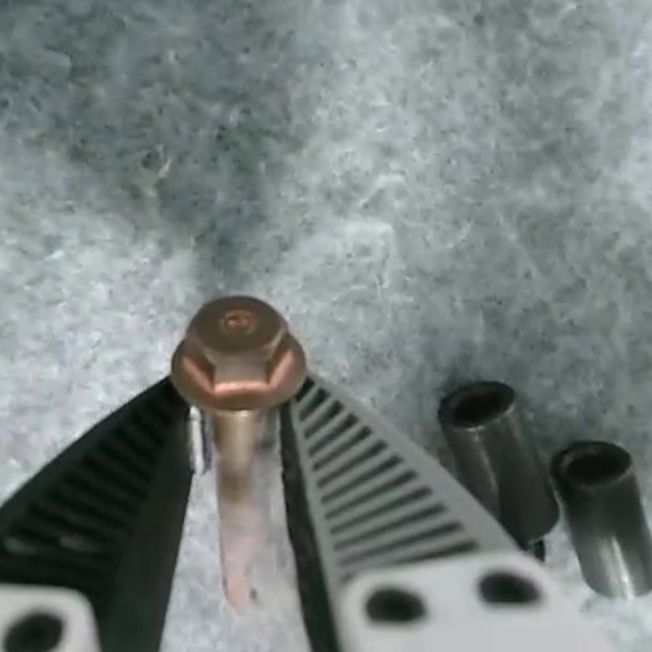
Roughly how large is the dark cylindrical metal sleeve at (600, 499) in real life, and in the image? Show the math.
True span: about 3.7 cm
Endpoints: (586, 441), (625, 595)
Apparent span = sqrt((625 - 586)^2 + (595 - 441)^2) = 159 px
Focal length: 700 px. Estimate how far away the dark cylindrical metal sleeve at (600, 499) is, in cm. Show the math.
Distance = focal length * true span / apparent span = 700 * 3.7 / 159 = 16.3 cm
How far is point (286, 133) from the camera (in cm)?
14.7
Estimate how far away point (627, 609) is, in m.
0.184
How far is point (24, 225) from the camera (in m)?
0.143
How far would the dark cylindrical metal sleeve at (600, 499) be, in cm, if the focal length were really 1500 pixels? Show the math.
Distance = focal length * true span / apparent span = 1500 * 3.7 / 159 = 34.9 cm
